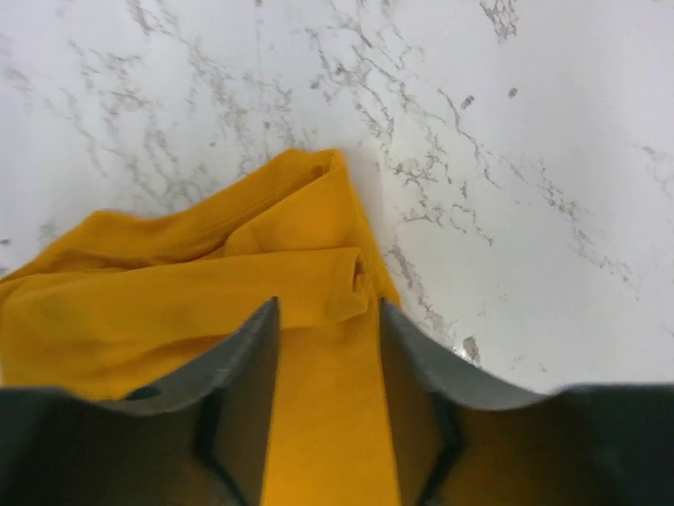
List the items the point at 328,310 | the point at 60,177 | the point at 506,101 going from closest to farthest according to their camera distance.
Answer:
the point at 328,310
the point at 506,101
the point at 60,177

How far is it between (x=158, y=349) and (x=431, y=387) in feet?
0.595

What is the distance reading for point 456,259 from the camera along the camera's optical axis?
24.8 cm

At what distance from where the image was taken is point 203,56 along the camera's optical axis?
0.273 metres

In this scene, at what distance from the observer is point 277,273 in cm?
20.6

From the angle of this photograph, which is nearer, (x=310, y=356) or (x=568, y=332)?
(x=310, y=356)

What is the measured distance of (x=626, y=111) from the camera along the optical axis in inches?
9.55

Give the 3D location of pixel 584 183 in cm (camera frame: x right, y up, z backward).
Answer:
(14.2, 4.0, -24.3)

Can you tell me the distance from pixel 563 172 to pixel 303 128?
15.5cm

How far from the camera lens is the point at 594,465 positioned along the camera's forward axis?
3.3cm

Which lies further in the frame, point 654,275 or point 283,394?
point 654,275

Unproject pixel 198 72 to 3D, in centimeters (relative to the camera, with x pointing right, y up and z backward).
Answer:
(-9.0, 11.7, -27.3)

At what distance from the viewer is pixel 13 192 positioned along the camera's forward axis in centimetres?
28.2

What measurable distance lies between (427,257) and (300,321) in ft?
0.302

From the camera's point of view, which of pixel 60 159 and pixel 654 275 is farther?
pixel 60 159

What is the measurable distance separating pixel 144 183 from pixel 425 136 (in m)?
0.180

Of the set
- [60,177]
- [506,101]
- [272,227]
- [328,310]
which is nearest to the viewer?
[328,310]

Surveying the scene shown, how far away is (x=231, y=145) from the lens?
0.267 m

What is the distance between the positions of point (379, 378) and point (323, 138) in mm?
145

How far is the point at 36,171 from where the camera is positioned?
281 millimetres

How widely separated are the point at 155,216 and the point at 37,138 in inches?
4.05

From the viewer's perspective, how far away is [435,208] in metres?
0.251

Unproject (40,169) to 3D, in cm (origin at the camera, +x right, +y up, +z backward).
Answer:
(-19.9, 5.6, -28.1)
